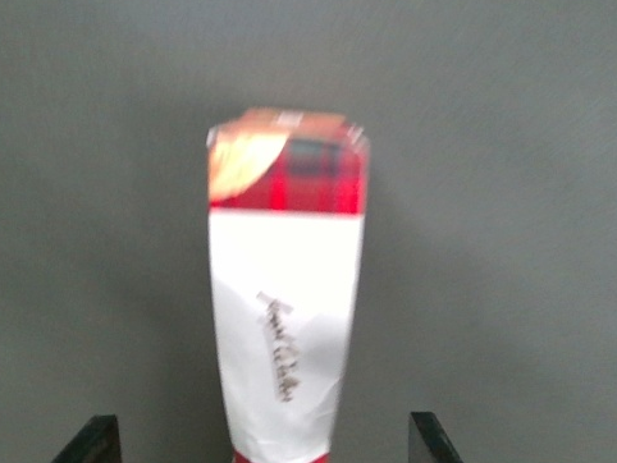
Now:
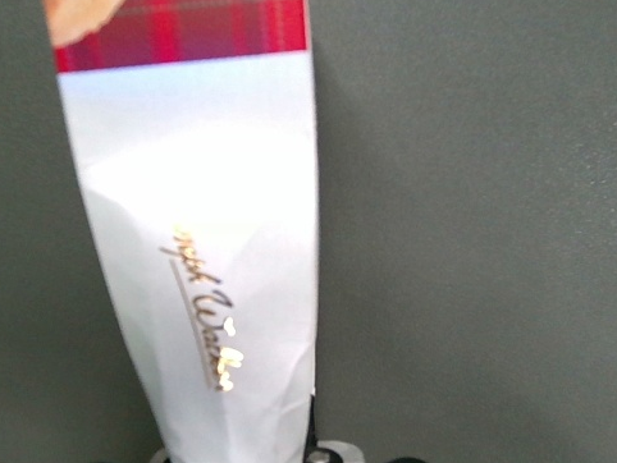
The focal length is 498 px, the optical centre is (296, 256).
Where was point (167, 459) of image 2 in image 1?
on the gripper
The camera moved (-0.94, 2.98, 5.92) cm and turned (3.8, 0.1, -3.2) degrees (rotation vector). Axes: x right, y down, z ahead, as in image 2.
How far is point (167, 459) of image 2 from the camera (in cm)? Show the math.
In image 1: it moves with the camera, so can't triangulate
Depth ≈ 11.8 cm
